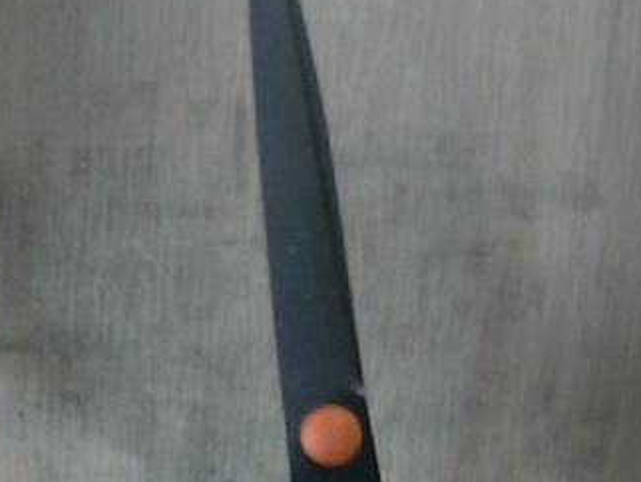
Is the scissors at (x=311, y=349) located more distant from the camera compared to pixel (x=474, y=263)? (Y/N)

N

I want to know how far pixel (x=614, y=249) is from pixel (x=582, y=393). [cm]

about 3.0 centimetres

How far does the camera sit from pixel (x=582, y=393)? [cm]

about 19.0 centimetres

If you stretched a string from the scissors at (x=311, y=349) straight to pixel (x=556, y=116), how long would it be? [cm]

about 8.0 centimetres

Need depth of pixel (x=626, y=345) from the camera. [cm]

about 19.0 centimetres

